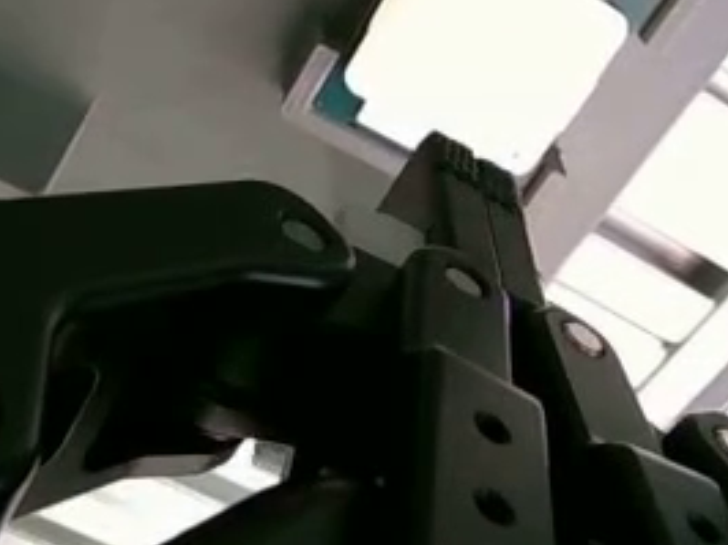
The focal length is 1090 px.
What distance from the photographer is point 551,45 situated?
20.3 cm

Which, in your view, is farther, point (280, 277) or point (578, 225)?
point (578, 225)

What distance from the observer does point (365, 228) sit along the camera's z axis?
5.55 inches

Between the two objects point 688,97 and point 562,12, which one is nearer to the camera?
point 562,12

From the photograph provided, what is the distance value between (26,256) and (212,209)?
0.025 meters

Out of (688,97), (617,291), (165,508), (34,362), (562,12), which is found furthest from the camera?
(165,508)

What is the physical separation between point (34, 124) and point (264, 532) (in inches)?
5.89

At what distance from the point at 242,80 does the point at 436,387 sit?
0.138 metres

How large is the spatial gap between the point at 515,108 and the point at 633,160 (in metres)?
0.037

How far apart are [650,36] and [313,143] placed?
7.2 centimetres

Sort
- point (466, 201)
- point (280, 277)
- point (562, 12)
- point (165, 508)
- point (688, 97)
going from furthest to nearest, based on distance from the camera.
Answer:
1. point (165, 508)
2. point (688, 97)
3. point (562, 12)
4. point (466, 201)
5. point (280, 277)

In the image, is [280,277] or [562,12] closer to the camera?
[280,277]

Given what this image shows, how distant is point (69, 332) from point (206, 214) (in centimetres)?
2.4

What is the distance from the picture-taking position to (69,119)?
0.221 m

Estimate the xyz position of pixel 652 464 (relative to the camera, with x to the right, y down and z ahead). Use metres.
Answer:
(0.027, 0.018, 0.103)

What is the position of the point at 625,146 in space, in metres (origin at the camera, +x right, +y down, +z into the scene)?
(0.055, -0.027, 0.231)

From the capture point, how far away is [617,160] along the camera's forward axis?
0.232 metres

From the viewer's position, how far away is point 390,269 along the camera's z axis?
0.430 ft

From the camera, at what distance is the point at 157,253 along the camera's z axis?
0.340 ft

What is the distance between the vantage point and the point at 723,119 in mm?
234

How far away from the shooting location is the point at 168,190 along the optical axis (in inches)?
4.51

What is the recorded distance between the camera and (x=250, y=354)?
0.374 ft

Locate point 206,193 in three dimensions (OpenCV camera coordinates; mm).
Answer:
(-17, -9, 117)
